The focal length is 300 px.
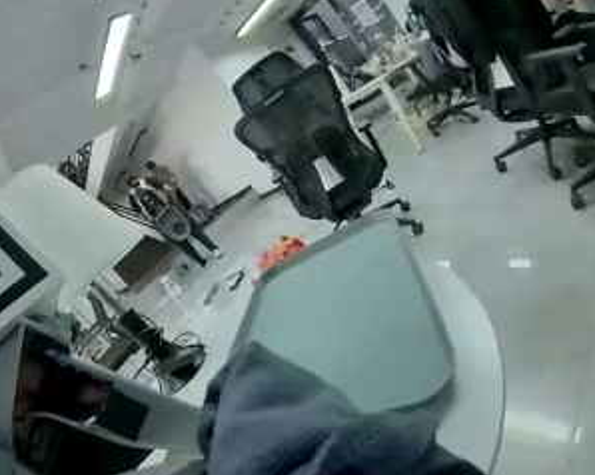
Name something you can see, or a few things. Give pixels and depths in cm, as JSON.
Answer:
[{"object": "dark blue cloth", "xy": [268, 432], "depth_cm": 7.5}]

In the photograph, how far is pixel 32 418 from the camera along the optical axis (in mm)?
88

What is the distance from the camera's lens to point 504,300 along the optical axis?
39.87 inches

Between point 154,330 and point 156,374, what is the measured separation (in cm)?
6.8

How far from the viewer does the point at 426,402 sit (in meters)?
0.175

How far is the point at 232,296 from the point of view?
1163mm

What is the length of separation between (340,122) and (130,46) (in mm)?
3157

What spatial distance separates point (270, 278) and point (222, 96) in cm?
447.6

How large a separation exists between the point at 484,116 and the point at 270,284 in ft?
9.947

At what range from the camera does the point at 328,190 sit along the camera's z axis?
1.537 metres

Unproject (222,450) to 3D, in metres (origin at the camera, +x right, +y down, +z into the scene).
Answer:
(-0.021, 0.064, 0.074)

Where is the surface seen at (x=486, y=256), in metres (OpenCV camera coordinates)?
(0.810, 0.049, 1.257)

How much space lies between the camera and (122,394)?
11.5 centimetres

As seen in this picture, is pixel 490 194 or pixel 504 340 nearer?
pixel 504 340

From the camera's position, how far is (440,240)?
5.073ft

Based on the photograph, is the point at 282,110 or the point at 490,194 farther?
the point at 490,194

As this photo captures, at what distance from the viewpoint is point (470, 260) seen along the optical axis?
1298mm

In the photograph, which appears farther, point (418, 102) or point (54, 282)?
point (418, 102)
